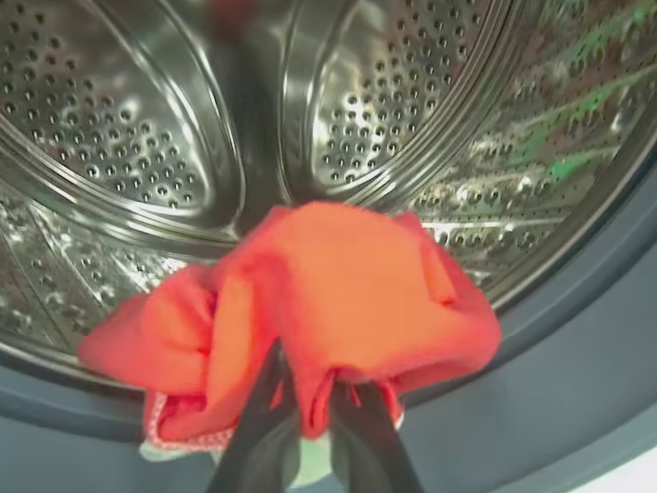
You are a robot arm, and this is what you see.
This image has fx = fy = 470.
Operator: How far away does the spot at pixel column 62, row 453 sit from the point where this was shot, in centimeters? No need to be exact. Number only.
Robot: 18
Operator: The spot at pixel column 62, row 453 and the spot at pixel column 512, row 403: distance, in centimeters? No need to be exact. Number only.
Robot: 18
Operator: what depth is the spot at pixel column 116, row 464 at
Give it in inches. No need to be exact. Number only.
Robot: 7
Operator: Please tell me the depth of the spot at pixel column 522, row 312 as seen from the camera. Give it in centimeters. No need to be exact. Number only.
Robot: 17
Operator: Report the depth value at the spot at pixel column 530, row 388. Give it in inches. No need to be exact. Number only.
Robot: 6
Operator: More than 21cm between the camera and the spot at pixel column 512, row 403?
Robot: no
